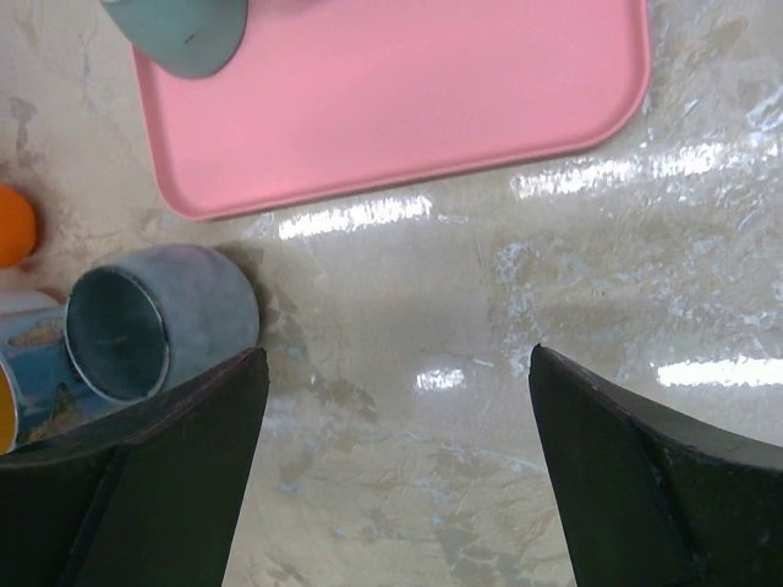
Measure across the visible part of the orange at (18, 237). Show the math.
Actual span ~ 5.4 cm
Opposite edges: (18, 193), (18, 262)
Span in the image = 262 - 193 = 69 px
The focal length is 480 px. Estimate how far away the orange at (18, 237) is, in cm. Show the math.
Depth = focal length * actual span / span in the image = 480 * 5.4 / 69 = 37.6 cm
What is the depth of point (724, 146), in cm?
22.2
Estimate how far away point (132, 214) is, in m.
0.360
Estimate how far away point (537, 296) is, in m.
0.263
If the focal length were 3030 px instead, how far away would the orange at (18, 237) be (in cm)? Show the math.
Depth = focal length * actual span / span in the image = 3030 * 5.4 / 69 = 237.1 cm
